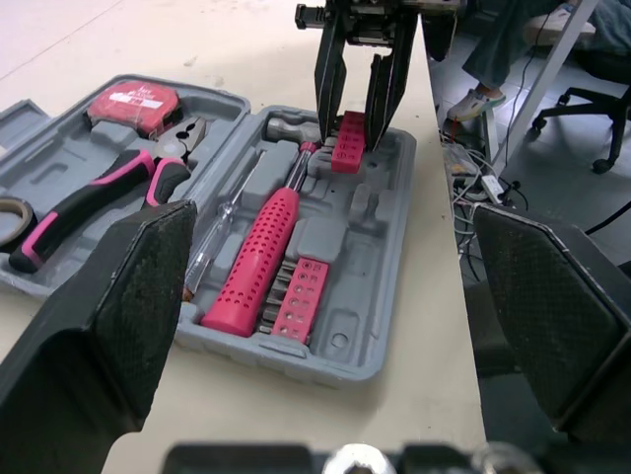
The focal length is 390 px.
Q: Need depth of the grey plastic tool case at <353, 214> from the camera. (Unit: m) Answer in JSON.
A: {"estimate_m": 0.233}
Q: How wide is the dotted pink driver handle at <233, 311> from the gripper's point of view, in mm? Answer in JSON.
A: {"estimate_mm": 21}
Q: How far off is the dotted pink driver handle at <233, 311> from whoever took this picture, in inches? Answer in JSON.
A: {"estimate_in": 6.8}
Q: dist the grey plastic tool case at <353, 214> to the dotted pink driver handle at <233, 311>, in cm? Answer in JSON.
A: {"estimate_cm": 9.6}
